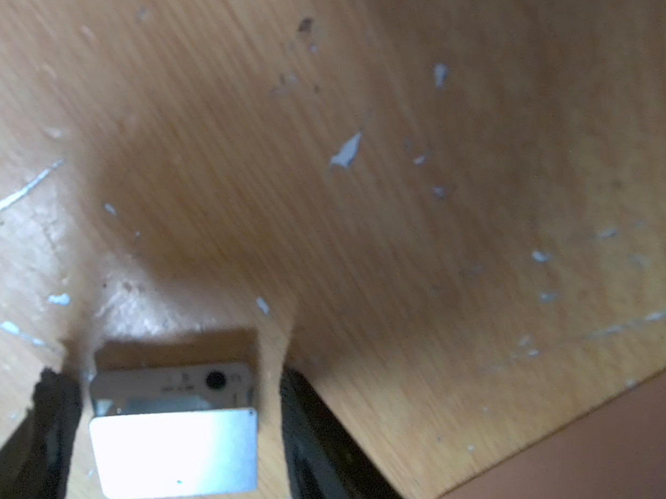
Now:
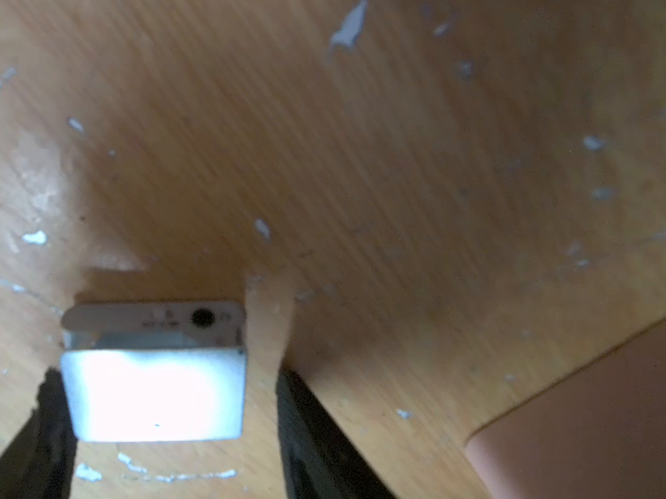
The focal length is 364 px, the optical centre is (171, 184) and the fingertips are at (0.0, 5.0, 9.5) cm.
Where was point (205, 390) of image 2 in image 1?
[218, 447]
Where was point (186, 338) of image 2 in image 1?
[201, 401]
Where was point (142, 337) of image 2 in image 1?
[162, 402]
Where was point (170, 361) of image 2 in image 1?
[187, 421]
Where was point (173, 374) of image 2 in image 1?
[188, 432]
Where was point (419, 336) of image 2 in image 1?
[393, 407]
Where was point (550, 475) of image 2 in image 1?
out of view
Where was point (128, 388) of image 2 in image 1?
[148, 445]
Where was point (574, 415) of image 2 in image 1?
[527, 487]
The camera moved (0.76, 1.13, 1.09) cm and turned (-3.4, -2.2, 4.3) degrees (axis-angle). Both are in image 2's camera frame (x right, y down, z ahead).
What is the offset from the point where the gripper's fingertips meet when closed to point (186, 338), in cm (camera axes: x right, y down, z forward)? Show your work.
In image 1: (201, 401)
Lens distortion: small, but non-square pixels can throw off triangulation
Depth by eye ~ 7.6 cm
Right of the camera ~ 0.3 cm
Down from the camera ~ 3.0 cm
Offset = (right, down, depth) - fingertips = (0.3, 3.0, 7.6) - (0.0, 5.0, 9.5) = (0.3, -2.0, -1.9) cm
Between the fingers? no
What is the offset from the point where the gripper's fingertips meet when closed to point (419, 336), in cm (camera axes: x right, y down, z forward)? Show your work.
In image 1: (393, 407)
Lens distortion: small, but non-square pixels can throw off triangulation
Depth by eye ~ 8.7 cm
Right of the camera ~ 5.9 cm
Down from the camera ~ 3.4 cm
Offset = (right, down, depth) - fingertips = (5.9, 3.4, 8.7) - (0.0, 5.0, 9.5) = (5.9, -1.6, -0.8) cm
Between the fingers? no
